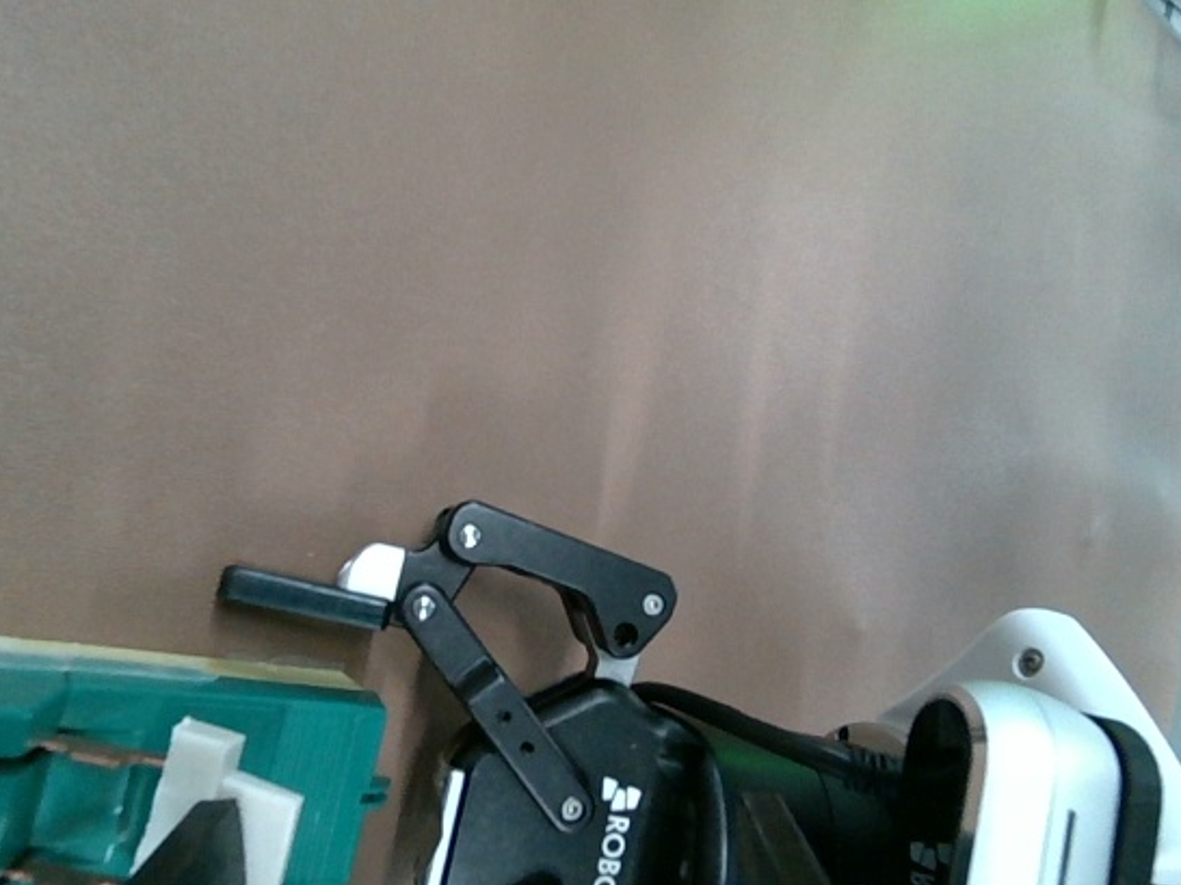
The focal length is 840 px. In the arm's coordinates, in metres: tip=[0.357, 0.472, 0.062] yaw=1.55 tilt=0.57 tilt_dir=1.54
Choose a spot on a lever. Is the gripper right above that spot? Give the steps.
Lever: at (271, 834)
Going straight down, the gripper lands at: (365, 706)
Error right in the image: about -0.038 m
Error up in the image: about -0.002 m
Image right, in the arm's axes = (cos(yaw), sin(yaw)) = (cos(1.55), sin(1.55)) = (0.021, 1.000)
Image up, in the arm's axes = (-sin(yaw), cos(yaw)) = (-1.000, 0.021)
Move = error right * image right + error up * image up = -0.038 * (0.021, 1.000) + (-0.002) * (-1.000, 0.021) = (0.001, -0.038) m
Goal = tip + move = (0.357, 0.472) + (0.001, -0.038) = (0.358, 0.434) m
Length of the move = sqrt(0.001^2 + (-0.038)^2) = 0.038 m
Lined up (within 0.02 m)? 0.038 >= 0.02, so no
